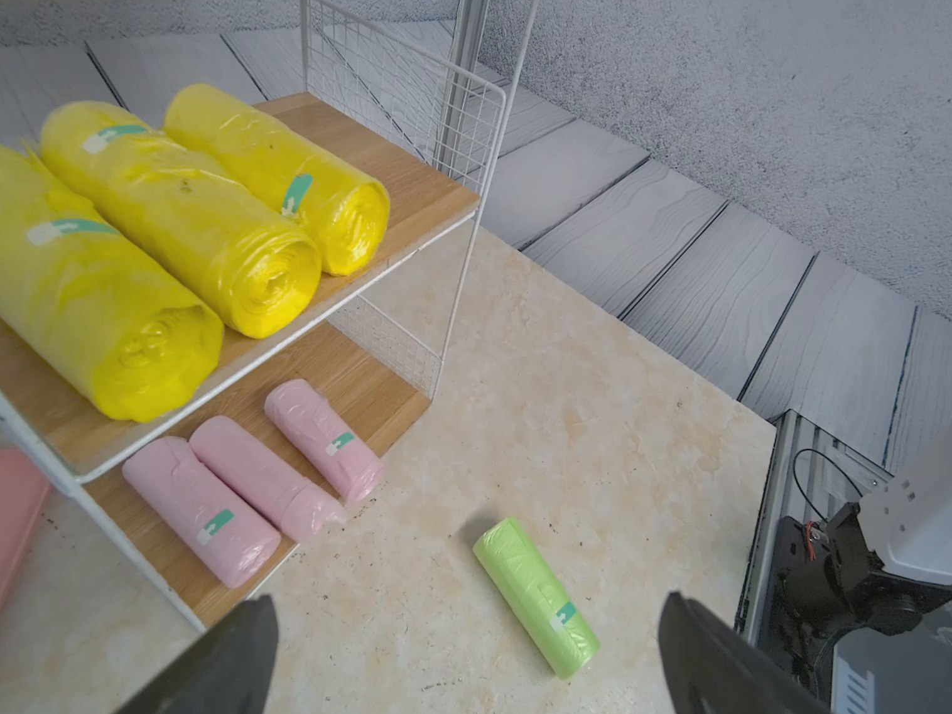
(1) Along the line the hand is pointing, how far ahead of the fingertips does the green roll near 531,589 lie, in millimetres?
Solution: Estimated 189 millimetres.
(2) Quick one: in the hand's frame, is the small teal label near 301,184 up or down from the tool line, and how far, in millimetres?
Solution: It's 71 millimetres up in the gripper's frame.
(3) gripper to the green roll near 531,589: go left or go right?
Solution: Hmm, right.
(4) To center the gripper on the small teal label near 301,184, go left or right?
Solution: It's left for the small teal label near 301,184.
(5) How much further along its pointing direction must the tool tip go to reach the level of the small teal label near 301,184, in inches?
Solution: Something like 6.8 inches.
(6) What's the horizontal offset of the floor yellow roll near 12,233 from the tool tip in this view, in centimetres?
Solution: 16.4 centimetres to the left, roughly.
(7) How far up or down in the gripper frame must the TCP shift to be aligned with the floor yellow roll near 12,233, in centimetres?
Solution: You'd move 6.1 centimetres up.
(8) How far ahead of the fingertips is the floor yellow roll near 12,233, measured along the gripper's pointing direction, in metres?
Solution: 0.099 metres ahead.
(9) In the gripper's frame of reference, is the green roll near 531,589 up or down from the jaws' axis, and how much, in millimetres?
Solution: Shift 239 millimetres down.
